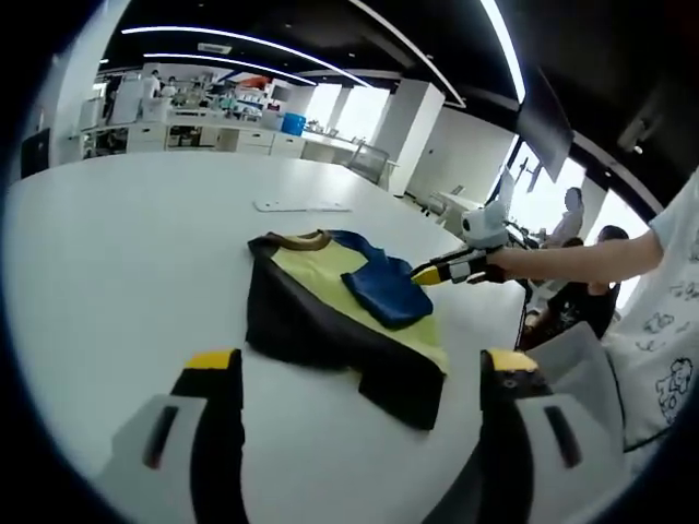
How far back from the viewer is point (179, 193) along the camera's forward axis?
0.40 meters

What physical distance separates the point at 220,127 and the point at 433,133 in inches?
188.24

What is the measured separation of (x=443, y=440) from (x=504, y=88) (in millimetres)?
4540

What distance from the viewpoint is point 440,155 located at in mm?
4836

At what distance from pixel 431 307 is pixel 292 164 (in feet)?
2.84

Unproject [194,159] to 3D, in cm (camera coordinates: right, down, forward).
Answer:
(-59.3, -34.4, 61.9)

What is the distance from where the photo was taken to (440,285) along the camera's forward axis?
487 mm

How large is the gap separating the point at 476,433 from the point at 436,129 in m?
5.91

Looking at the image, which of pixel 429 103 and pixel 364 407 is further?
pixel 429 103

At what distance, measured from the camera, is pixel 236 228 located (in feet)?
1.26

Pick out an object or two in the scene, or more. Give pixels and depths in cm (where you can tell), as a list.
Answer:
- garment (333, 317): 25.7 cm
- white table (120, 251)

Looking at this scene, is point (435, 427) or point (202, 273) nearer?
point (435, 427)

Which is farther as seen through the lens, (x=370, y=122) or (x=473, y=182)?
(x=370, y=122)

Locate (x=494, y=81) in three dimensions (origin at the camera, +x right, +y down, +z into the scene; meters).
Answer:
(2.256, -2.915, 2.510)

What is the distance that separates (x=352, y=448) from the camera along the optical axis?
6.17 inches

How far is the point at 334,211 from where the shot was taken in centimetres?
62.9

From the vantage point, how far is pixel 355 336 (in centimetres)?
23.9

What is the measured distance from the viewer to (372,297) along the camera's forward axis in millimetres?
338
